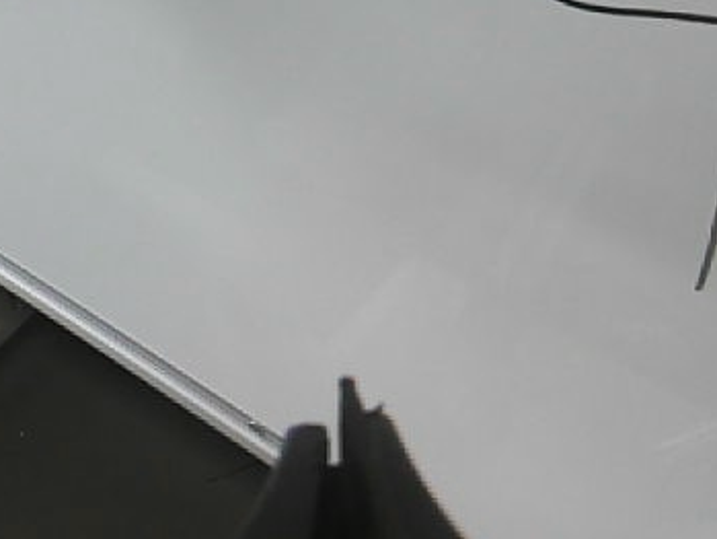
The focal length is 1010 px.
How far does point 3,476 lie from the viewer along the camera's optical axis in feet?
4.219

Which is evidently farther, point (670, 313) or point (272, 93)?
point (272, 93)

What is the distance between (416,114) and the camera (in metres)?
0.402

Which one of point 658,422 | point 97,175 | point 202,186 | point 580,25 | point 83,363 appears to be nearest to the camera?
point 580,25

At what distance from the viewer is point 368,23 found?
1.310ft

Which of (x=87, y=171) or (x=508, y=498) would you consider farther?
(x=87, y=171)

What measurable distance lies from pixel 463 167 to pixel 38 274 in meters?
0.270

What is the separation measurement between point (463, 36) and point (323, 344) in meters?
0.159

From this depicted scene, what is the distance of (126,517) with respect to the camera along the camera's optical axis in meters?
1.244

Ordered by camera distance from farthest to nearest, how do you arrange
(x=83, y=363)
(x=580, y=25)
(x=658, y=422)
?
(x=83, y=363) > (x=658, y=422) > (x=580, y=25)

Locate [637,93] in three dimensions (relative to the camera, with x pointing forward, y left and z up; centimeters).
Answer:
(35.4, -9.7, 6.1)

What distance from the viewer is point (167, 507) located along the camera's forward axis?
1247mm

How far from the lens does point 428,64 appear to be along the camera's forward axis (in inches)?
15.44

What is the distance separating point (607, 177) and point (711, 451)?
4.28 inches

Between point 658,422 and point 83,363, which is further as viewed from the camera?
point 83,363

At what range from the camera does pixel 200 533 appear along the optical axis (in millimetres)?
1229

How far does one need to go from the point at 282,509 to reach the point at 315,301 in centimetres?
36.8

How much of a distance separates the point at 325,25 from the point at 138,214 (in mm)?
149

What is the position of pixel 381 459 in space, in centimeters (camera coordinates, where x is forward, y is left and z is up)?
(10.2, -0.2, -1.9)

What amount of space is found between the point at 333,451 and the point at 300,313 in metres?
0.108

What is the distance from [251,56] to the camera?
43.3cm

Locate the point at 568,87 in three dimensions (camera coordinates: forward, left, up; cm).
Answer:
(36.7, -7.6, 6.6)

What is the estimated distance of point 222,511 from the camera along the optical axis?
1.242 metres
